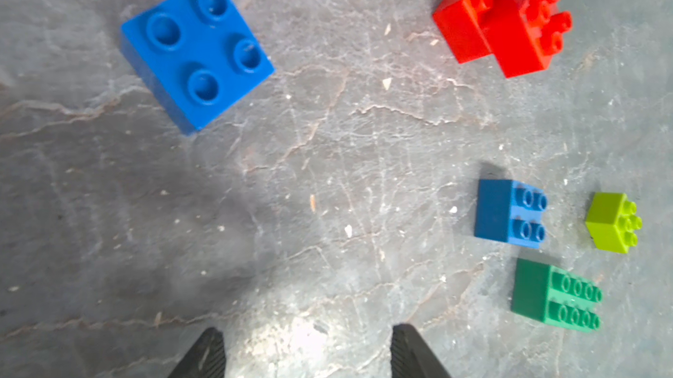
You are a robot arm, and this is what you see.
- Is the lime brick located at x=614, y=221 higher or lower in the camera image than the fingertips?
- In the camera image, the lime brick located at x=614, y=221 appears higher than the fingertips.
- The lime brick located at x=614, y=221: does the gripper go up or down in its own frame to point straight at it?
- Shift down.
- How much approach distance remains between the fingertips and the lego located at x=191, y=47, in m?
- About 0.033 meters, forward only.
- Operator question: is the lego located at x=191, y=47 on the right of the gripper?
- no
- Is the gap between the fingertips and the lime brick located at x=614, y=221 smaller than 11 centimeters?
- no
